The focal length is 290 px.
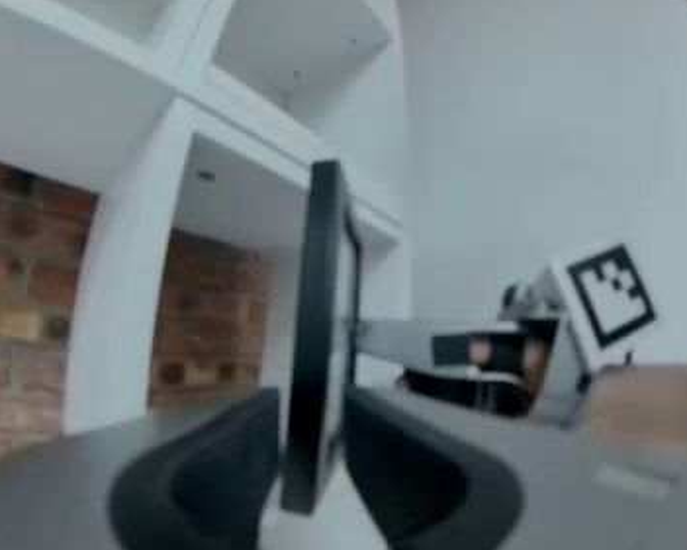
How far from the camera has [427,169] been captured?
2.248ft

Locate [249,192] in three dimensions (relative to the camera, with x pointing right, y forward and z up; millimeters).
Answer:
(-74, 220, 65)

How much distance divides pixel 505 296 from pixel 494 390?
0.081 metres

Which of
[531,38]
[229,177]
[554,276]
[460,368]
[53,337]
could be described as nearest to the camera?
[554,276]

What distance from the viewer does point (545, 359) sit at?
5.97 inches

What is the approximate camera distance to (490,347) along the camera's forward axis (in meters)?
0.168

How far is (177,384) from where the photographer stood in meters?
0.412

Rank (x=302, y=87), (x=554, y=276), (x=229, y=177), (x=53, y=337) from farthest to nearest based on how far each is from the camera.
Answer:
(x=302, y=87) > (x=53, y=337) > (x=229, y=177) > (x=554, y=276)

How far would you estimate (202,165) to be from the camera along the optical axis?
175 mm

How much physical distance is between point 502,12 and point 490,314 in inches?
32.45

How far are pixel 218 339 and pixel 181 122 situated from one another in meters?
0.414

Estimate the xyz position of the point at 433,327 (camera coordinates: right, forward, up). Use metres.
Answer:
(0.054, 0.174, -0.032)

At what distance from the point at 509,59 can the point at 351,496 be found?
0.940 meters

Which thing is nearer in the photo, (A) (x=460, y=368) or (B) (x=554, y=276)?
(B) (x=554, y=276)

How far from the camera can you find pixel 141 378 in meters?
0.117

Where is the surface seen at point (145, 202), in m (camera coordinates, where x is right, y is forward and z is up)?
(-0.094, 0.119, 0.033)

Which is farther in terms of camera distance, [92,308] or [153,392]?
[153,392]

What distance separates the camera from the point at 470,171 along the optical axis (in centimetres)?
62.2

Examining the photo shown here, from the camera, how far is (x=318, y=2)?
31.8cm

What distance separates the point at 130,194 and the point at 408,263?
290 mm

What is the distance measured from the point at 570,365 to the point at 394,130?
1.119 ft

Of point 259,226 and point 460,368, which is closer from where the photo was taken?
point 460,368

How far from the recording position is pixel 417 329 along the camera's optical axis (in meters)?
0.178
